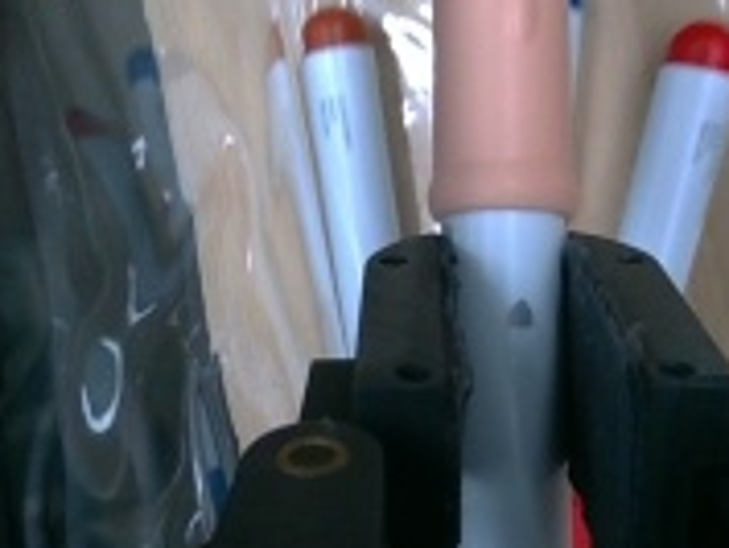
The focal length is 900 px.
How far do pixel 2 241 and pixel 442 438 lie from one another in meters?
0.20

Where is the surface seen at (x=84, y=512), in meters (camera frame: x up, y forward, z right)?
(-0.062, 0.240, -0.072)

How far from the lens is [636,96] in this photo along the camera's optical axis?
0.18 metres

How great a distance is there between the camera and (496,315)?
0.352 ft

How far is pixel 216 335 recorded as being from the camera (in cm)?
21.5

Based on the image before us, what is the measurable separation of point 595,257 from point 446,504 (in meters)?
0.04

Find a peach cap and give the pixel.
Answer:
(504,18)

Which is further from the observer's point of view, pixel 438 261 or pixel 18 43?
pixel 18 43

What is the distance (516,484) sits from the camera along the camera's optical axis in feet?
0.32

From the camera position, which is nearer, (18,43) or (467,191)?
(467,191)

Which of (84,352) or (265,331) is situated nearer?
(265,331)

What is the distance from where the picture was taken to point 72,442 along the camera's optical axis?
0.24 meters

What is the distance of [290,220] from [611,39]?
3.18 inches

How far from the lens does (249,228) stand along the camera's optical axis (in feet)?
0.69

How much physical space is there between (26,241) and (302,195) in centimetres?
8.9

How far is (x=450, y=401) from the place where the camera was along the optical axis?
0.262ft

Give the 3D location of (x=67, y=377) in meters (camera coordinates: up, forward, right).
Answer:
(-0.027, 0.243, -0.078)

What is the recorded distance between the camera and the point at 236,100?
0.21m
